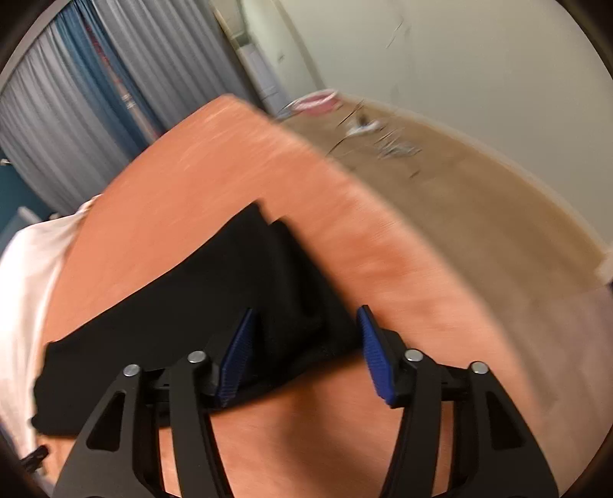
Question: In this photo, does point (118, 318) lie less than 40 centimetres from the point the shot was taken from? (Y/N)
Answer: Y

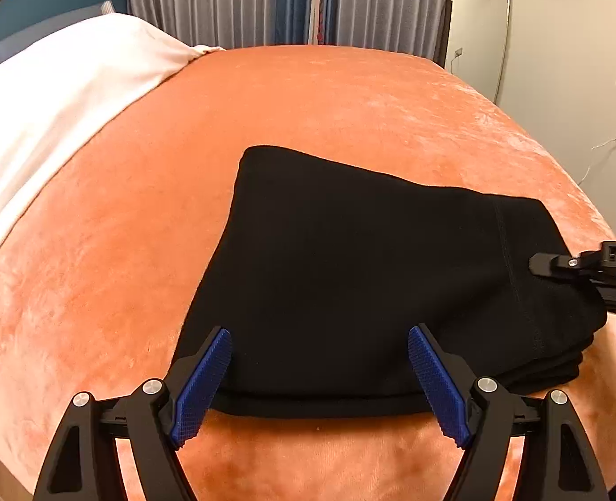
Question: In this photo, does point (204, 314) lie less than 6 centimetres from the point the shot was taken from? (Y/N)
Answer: N

